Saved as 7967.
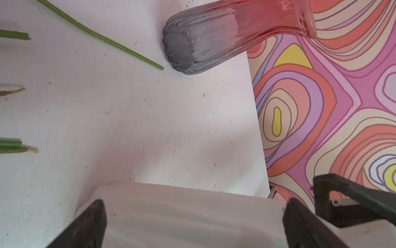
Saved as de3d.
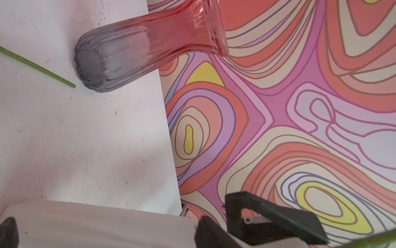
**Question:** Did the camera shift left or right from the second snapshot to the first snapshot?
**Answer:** left

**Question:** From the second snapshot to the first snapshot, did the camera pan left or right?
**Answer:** left

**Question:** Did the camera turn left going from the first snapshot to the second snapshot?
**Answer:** no

